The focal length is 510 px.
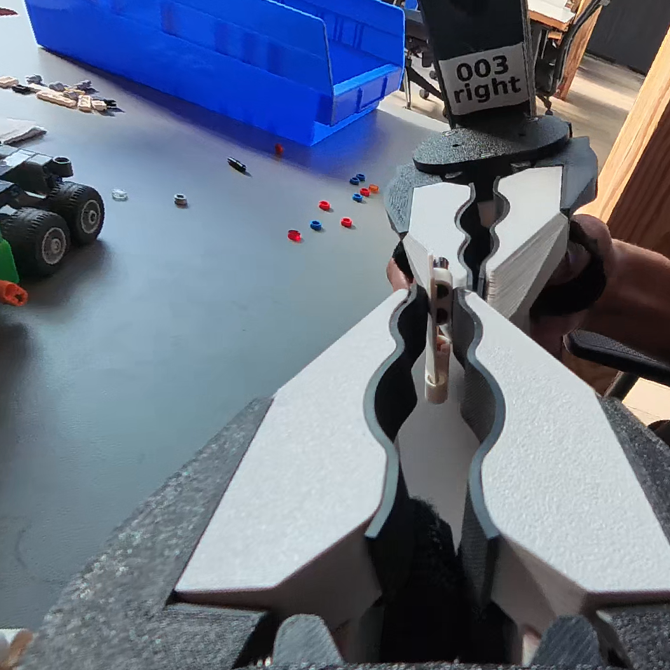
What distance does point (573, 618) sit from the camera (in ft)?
0.180

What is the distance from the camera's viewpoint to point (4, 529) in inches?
7.25

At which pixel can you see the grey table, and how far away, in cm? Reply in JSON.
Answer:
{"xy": [164, 370], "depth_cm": 24.5}

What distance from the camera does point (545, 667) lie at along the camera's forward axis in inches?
2.00

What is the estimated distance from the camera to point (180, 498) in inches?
3.21

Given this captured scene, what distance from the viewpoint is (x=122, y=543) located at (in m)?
0.077

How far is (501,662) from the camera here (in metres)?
0.156

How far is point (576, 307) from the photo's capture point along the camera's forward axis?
219mm

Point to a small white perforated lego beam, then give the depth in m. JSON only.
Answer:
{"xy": [440, 324], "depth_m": 0.140}

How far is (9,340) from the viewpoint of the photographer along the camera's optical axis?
0.813 ft

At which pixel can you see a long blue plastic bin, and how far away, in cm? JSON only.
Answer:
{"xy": [203, 20], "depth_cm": 44.9}

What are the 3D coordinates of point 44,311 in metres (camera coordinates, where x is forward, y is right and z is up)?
(0.265, -0.125, 0.009)

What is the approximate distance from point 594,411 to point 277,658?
6.3 centimetres

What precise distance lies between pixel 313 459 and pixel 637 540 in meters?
0.050

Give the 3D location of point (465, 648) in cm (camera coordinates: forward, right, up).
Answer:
(15.9, 4.3, -10.4)
